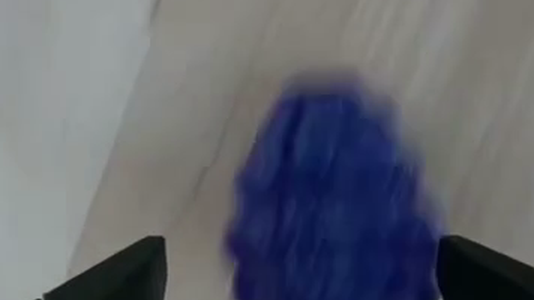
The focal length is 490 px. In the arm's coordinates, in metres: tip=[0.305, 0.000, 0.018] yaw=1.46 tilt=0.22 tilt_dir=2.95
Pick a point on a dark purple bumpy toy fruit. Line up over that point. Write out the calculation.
Dark purple bumpy toy fruit: at (333, 231)
Where the gripper would land: (307, 262)
Error right in the picture ~ 0.004 m
Error up in the picture ~ 0.009 m
Picture right, in the arm's axes = (cos(yaw), sin(yaw)) = (cos(1.46), sin(1.46)) = (0.111, 0.994)
Picture up, in the arm's axes = (-sin(yaw), cos(yaw)) = (-0.994, 0.111)
Move = error right * picture right + error up * picture up = 0.004 * (0.111, 0.994) + 0.009 * (-0.994, 0.111) = (-0.009, 0.005) m
Target = tip + move = (0.305, 0.000) + (-0.009, 0.005) = (0.296, 0.005) m
Length of the move = sqrt((-0.009)**2 + 0.005**2) = 0.010 m
Lined up before moving (within 0.02 m)? 0.010 < 0.02, so yes
